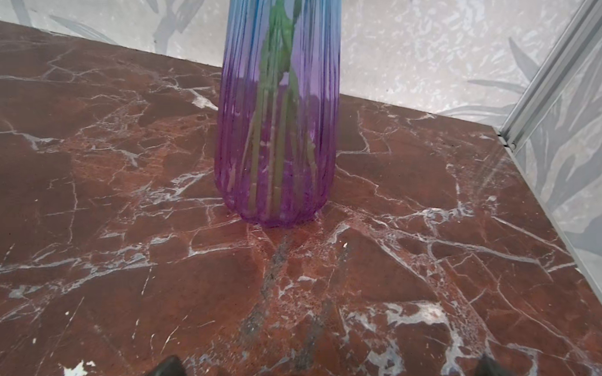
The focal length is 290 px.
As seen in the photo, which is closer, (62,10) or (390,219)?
(390,219)

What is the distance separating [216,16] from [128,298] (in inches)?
15.95

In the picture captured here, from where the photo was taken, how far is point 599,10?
36.4 centimetres

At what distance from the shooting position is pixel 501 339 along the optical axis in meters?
0.21

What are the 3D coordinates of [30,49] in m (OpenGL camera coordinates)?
(-0.353, 0.170, -0.422)

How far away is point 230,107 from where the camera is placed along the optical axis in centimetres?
21.7

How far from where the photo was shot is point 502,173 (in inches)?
14.58

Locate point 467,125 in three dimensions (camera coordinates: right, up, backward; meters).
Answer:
(0.266, 0.092, -0.447)

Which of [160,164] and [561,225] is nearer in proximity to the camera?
[160,164]

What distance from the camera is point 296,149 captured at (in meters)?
0.21

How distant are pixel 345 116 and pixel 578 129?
0.33 m

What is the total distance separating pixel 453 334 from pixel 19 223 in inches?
13.43

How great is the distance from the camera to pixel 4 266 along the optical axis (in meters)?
0.21

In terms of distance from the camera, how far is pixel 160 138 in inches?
12.90

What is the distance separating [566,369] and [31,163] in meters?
0.47

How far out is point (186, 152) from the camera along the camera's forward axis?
0.32m

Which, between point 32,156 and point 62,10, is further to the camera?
point 62,10

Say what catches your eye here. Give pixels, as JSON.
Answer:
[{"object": "purple glass vase", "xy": [280, 123]}]
